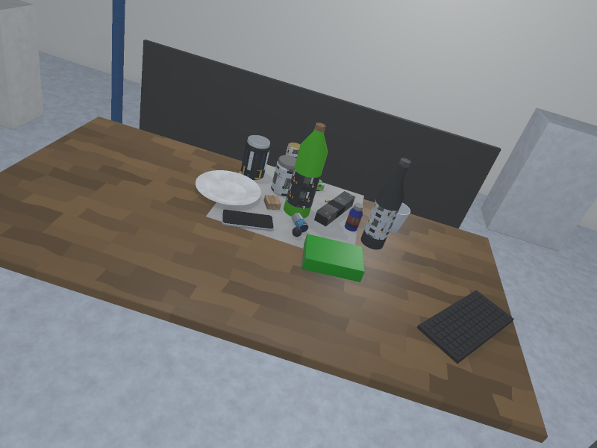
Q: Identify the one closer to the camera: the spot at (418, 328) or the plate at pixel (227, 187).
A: spot at (418, 328)
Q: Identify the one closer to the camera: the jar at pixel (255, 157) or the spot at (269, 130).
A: jar at pixel (255, 157)
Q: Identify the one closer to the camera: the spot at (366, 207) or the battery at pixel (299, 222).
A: battery at pixel (299, 222)
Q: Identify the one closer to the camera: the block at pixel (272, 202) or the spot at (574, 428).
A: block at pixel (272, 202)
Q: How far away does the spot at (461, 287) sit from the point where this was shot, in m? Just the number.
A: 1.38
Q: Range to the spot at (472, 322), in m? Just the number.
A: 1.23
